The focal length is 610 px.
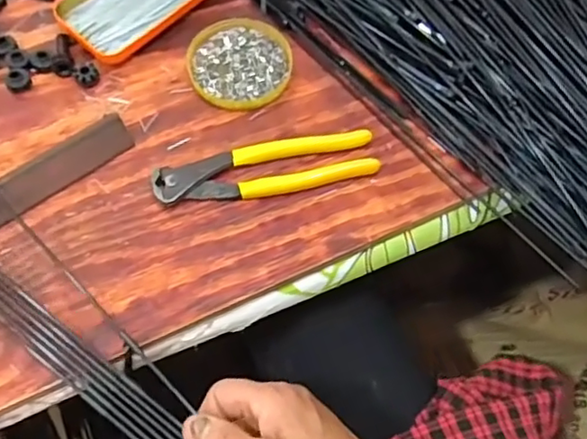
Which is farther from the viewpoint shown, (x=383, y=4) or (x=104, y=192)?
(x=383, y=4)

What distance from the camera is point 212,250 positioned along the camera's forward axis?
42.9 centimetres

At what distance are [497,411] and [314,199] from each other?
22.2 centimetres

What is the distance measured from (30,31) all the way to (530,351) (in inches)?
28.30

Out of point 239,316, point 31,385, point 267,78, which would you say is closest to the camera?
point 31,385

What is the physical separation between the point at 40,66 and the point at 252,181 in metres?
0.202

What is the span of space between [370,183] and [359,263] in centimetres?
6.1

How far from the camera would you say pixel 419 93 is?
0.486m

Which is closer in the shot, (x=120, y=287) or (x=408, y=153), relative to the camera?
(x=120, y=287)

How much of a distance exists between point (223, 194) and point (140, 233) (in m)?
0.065

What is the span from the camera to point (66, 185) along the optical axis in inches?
17.41

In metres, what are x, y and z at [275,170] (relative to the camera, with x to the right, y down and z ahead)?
(-0.014, -0.037, 0.459)

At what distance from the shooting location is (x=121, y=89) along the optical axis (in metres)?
0.486

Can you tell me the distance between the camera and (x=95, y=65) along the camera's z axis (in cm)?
49.0

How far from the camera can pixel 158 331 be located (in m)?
0.407

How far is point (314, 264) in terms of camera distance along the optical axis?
0.429 meters

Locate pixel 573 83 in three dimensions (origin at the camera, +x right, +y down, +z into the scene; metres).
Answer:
(0.224, -0.109, 0.485)

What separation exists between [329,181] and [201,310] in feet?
0.445

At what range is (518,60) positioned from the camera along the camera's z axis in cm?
48.2

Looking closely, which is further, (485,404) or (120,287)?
(485,404)

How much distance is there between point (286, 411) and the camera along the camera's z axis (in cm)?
35.1

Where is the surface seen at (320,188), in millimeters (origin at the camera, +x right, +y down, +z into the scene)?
(21, -23, 454)

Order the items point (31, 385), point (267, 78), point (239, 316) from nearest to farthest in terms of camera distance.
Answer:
point (31, 385) < point (239, 316) < point (267, 78)
